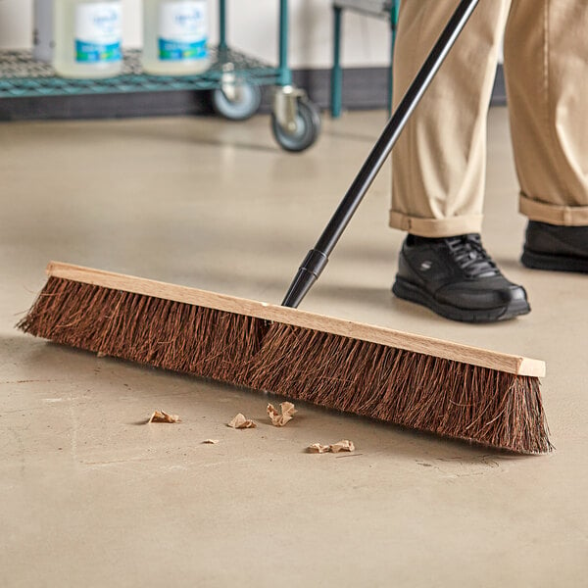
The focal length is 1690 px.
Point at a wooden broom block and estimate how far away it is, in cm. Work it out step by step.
Location: (302, 320)
Endpoints: (47, 266), (541, 371)
Apparent size = √((541 - 47)² + (371 - 266)²) = 505 px
Real size ≈ 82.4 cm
Depth = focal length × real size / apparent size = 1690 × 82.4 / 505 = 275.8 cm
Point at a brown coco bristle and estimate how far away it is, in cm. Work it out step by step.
Location: (297, 364)
Endpoints: (34, 305), (544, 418)
Apparent size = √((544 - 34)² + (418 - 305)²) = 522 px
Real size ≈ 86.1 cm
Depth = focal length × real size / apparent size = 1690 × 86.1 / 522 = 278.8 cm
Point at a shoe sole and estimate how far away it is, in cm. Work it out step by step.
Location: (455, 311)
Endpoints: (392, 291), (529, 312)
Apparent size = √((529 - 392)² + (312 - 291)²) = 139 px
Real size ≈ 26.8 cm
Depth = focal length × real size / apparent size = 1690 × 26.8 / 139 = 325.8 cm
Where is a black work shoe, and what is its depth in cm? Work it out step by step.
Location: (457, 280)
Endpoints: (399, 257), (530, 309)
Apparent size = √((530 - 399)² + (309 - 257)²) = 141 px
Real size ≈ 27.6 cm
Depth = focal length × real size / apparent size = 1690 × 27.6 / 141 = 330.8 cm
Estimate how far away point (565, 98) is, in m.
3.48
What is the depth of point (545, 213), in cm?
357.4
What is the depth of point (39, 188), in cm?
440.6
